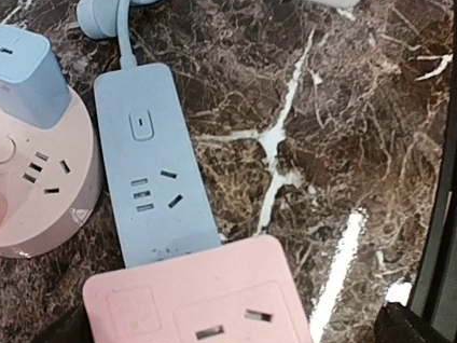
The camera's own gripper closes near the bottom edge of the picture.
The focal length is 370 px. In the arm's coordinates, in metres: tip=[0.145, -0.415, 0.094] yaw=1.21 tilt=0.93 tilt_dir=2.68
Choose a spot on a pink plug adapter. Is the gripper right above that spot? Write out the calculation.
Pink plug adapter: at (209, 319)
Going straight down, the gripper lands at: (241, 329)
Offset right in the image ≈ -0.009 m
Offset up in the image ≈ 0.003 m
Image right, in the arm's axes = (cos(yaw), sin(yaw)) = (cos(1.21), sin(1.21)) = (0.353, 0.936)
Image up, in the arm's axes = (-sin(yaw), cos(yaw)) = (-0.936, 0.353)
Move = offset right × image right + offset up × image up = -0.009 × (0.353, 0.936) + 0.003 × (-0.936, 0.353) = (-0.006, -0.007) m
New position = tip + move = (0.145, -0.415) + (-0.006, -0.007) = (0.139, -0.422) m
Distance to move = √((-0.006)² + (-0.007)²) = 0.009 m
Lined up (within 0.02 m)? 0.009 < 0.02, so yes
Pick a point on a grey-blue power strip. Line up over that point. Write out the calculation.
Grey-blue power strip: at (163, 217)
Going straight down, the gripper lands at: (241, 329)
Offset right in the image ≈ -0.027 m
Offset up in the image ≈ 0.048 m
Image right, in the arm's axes = (cos(yaw), sin(yaw)) = (cos(1.21), sin(1.21)) = (0.353, 0.936)
Image up, in the arm's axes = (-sin(yaw), cos(yaw)) = (-0.936, 0.353)
Move = offset right × image right + offset up × image up = -0.027 × (0.353, 0.936) + 0.048 × (-0.936, 0.353) = (-0.054, -0.008) m
New position = tip + move = (0.145, -0.415) + (-0.054, -0.008) = (0.091, -0.423) m
Distance to move = √((-0.054)² + (-0.008)²) = 0.055 m
Lined up already (within 0.02 m)? 0.055 ≥ 0.02, so no
